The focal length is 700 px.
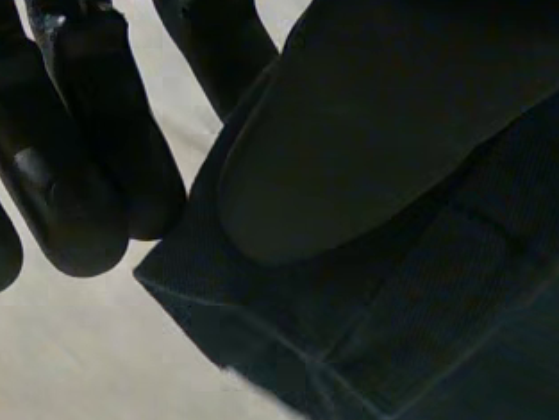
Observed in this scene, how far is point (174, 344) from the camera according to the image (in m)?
0.563

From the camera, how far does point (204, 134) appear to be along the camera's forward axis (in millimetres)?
651

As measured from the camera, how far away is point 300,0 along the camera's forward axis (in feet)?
2.336

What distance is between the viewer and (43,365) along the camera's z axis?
568 mm

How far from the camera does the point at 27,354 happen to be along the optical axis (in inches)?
22.63

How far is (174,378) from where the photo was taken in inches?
21.67

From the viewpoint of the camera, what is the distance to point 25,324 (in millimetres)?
587
